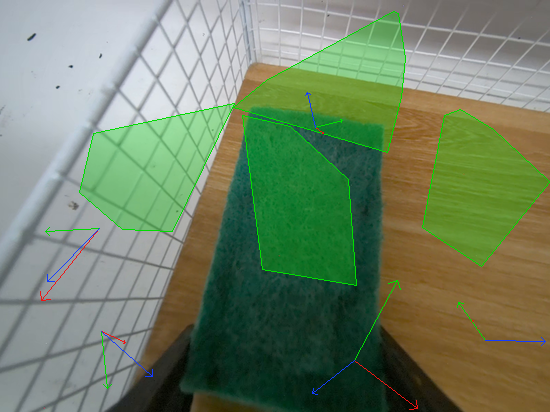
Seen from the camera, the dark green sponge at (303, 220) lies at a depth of 9.9 cm.
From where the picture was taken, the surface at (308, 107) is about 14.4 cm away.
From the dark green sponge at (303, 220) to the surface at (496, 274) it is 9.8 cm.
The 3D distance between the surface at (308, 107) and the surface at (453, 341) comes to 13.4 cm.
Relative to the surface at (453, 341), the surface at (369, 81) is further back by 5.2 cm.
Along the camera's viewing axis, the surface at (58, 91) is 17.4 cm out.
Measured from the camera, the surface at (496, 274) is 10.8 cm away.
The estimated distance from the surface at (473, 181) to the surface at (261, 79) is 13.9 cm.
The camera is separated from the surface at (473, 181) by 12.4 cm.
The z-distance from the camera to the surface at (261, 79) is 15.3 cm.
